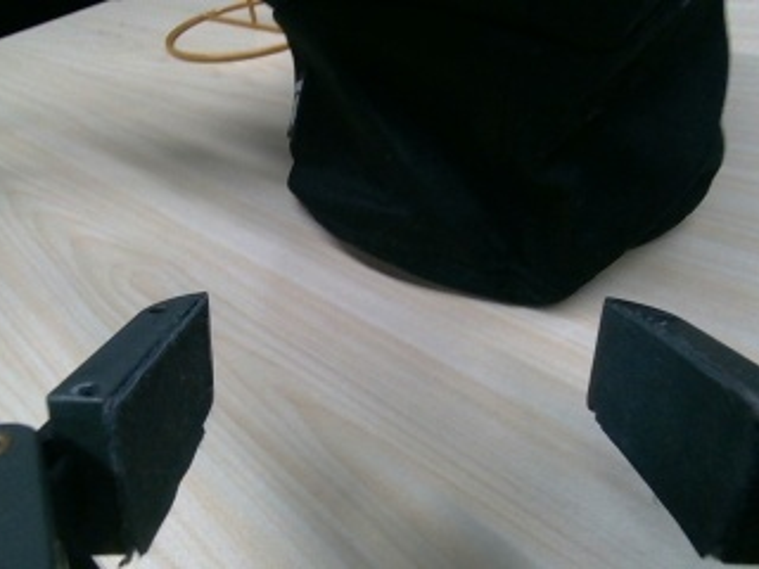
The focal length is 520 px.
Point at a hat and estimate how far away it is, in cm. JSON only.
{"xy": [511, 143], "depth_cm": 14.4}
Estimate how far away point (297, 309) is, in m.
0.19
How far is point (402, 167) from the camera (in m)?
0.17
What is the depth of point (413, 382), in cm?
16.3
